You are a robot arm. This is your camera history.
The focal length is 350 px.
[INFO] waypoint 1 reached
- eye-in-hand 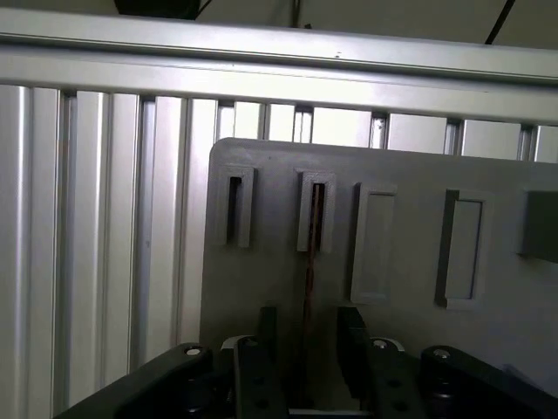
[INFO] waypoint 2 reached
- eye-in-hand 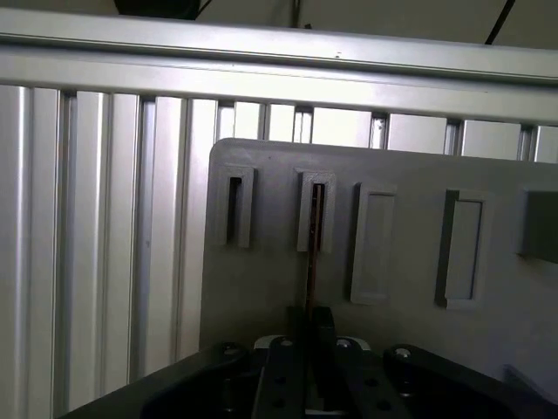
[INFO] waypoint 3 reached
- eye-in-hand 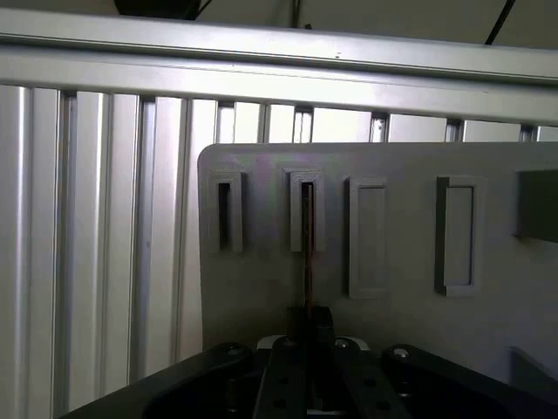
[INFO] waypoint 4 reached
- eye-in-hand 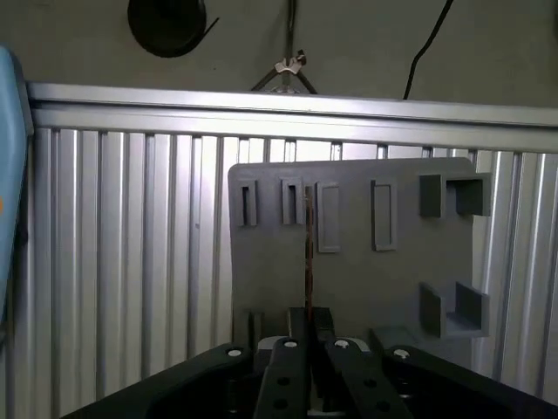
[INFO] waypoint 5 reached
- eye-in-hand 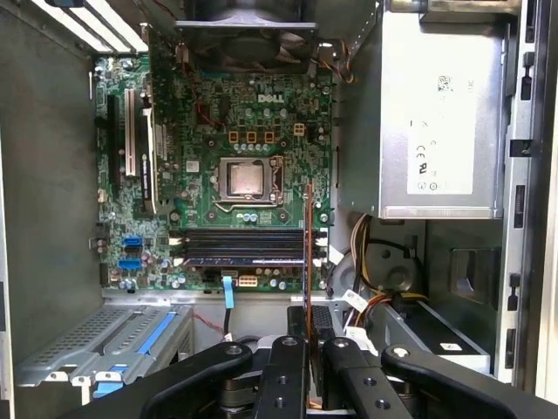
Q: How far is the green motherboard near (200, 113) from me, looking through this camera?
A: approximately 35.5 cm
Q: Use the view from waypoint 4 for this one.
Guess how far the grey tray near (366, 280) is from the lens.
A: approximately 29.3 cm
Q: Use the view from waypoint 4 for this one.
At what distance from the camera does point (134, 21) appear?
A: approximately 100.3 cm
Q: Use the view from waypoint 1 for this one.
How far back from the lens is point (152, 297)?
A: approximately 18.0 cm
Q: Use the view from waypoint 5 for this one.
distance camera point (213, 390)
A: approximately 9.8 cm
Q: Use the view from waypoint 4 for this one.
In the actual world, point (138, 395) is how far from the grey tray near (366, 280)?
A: approximately 23.5 cm
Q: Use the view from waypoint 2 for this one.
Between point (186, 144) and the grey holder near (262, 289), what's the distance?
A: approximately 8.3 cm
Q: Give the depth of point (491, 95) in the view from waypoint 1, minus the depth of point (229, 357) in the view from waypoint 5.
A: 7.2 cm
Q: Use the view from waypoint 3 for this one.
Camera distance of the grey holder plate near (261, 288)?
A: approximately 17.2 cm
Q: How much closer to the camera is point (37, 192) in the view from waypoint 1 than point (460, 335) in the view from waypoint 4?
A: 9.0 cm
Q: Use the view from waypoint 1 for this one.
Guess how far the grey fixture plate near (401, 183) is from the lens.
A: approximately 16.9 cm
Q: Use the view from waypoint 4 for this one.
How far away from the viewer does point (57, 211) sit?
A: approximately 29.5 cm
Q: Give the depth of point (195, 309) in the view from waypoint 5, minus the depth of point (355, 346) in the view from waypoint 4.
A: 27.0 cm
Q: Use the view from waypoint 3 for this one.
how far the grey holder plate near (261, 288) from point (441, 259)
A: approximately 9.0 cm
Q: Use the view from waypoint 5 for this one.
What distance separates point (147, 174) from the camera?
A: approximately 29.1 cm
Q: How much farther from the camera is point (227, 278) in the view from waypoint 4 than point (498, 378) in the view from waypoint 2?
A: 11.9 cm
